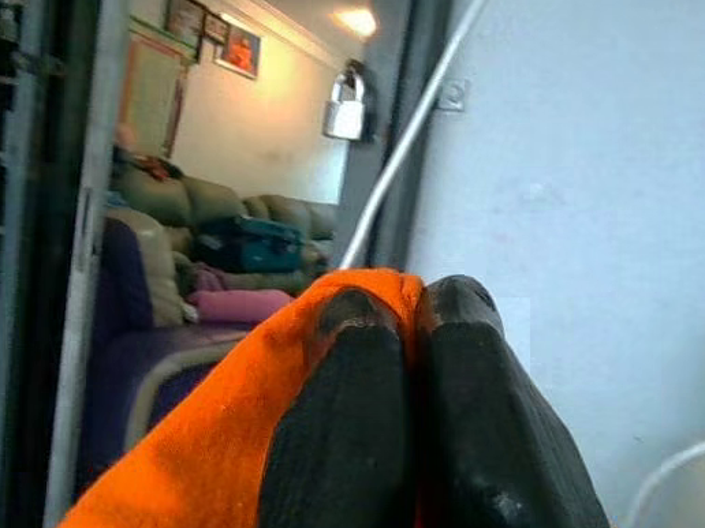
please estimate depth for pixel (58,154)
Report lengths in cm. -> Approximately 102.8 cm.
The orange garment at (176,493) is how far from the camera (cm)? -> Approximately 7.6 cm.
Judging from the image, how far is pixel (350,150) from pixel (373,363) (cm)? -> Approximately 60.3 cm.
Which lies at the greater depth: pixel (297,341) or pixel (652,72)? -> Pixel (652,72).
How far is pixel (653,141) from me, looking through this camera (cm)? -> I'd estimate 54.6 cm.
